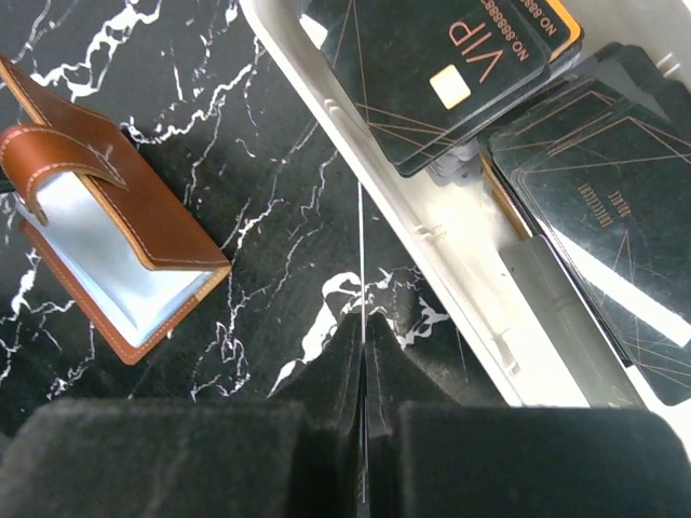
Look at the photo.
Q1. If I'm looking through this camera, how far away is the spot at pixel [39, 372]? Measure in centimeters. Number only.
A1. 28.5

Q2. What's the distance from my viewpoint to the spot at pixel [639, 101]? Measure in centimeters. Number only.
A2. 13.8

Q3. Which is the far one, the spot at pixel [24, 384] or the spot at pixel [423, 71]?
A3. spot at pixel [24, 384]

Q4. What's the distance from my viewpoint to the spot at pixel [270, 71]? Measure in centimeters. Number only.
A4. 23.4

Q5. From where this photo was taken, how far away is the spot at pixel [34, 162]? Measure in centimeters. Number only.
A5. 16.3

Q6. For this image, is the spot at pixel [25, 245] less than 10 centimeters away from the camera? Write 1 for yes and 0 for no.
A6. 0

